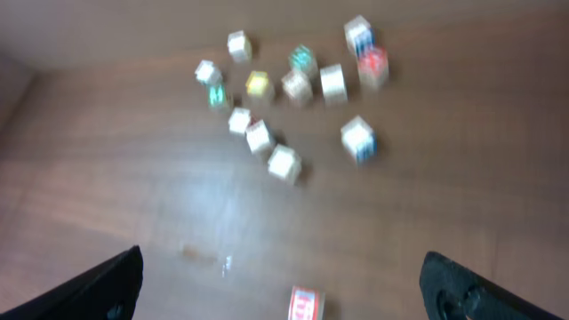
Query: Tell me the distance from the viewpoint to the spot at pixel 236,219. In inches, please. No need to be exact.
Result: Approximately 16in.
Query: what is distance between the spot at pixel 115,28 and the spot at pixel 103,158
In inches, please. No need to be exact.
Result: Best guess: 11in.
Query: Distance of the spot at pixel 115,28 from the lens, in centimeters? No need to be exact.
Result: Close to 59cm.
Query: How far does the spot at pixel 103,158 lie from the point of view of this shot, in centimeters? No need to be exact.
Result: The camera is 57cm from the spot at pixel 103,158.
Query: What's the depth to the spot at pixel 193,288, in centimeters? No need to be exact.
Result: It's 39cm away.
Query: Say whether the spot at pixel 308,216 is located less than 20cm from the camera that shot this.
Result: No
